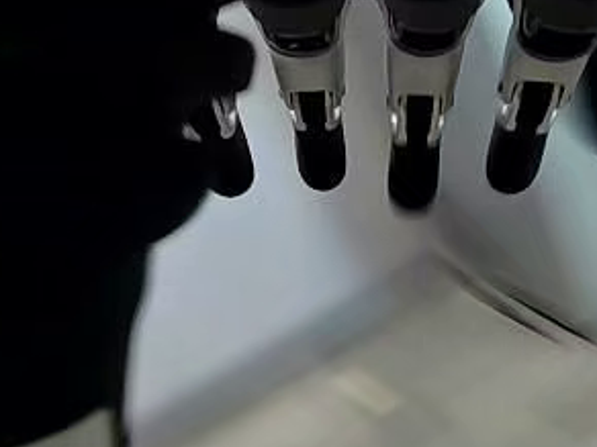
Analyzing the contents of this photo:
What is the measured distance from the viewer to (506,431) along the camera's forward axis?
0.853 meters

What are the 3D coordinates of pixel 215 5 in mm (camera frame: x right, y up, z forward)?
(-7, 20, 66)

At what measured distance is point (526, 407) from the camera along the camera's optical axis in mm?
876

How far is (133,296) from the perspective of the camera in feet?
0.267

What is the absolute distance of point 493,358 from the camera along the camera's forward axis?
1005 mm

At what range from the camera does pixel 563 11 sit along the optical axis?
0.110 metres

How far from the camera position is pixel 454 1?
103 millimetres

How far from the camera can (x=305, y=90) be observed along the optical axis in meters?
0.200

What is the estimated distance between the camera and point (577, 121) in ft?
2.695

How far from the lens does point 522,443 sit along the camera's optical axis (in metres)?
0.819

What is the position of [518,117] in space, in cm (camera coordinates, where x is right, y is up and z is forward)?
(5.0, 2.4, 14.8)
